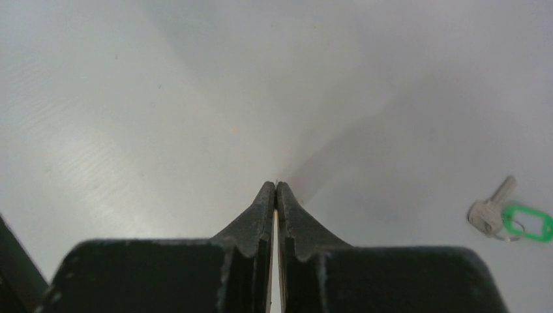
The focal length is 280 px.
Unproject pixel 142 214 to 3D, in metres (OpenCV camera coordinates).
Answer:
(-0.095, 0.040, 0.194)

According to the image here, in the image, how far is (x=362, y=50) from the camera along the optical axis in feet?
0.71

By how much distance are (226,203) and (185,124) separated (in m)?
0.06

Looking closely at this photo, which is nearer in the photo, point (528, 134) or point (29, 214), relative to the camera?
point (29, 214)

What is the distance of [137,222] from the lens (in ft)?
0.63

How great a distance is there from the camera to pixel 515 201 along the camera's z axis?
8.57 inches

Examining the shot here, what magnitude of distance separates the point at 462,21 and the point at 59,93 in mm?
311

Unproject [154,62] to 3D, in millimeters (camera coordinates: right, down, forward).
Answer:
(-90, -68, 202)

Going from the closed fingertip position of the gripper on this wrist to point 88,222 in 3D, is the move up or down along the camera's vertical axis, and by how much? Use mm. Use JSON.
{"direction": "down", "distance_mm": 28}

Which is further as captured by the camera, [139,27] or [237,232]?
[139,27]

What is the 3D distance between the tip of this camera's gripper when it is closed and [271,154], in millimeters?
58

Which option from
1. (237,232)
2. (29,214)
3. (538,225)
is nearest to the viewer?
(237,232)

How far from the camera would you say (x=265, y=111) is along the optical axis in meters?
0.21

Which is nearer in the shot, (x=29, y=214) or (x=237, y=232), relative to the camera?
(x=237, y=232)

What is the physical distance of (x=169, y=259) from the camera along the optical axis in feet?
0.10

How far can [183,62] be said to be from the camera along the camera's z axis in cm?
20.4

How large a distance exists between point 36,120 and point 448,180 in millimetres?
302

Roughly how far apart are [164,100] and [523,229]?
0.939 feet

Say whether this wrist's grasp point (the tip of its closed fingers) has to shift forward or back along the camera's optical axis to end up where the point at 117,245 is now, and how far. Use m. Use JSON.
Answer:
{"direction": "back", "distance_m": 0.116}

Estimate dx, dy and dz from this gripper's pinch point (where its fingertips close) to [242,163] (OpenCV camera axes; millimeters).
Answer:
(-24, -12, 53)

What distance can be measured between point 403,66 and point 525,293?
19.7 cm

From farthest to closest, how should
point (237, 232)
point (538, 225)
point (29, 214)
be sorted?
point (538, 225), point (29, 214), point (237, 232)

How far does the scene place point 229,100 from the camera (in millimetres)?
204

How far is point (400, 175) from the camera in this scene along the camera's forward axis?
0.21 meters

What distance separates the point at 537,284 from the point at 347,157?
0.18 meters

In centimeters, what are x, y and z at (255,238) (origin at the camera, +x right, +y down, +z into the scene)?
(-0.6, 2.3, 7.8)

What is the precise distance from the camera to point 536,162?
0.22 m
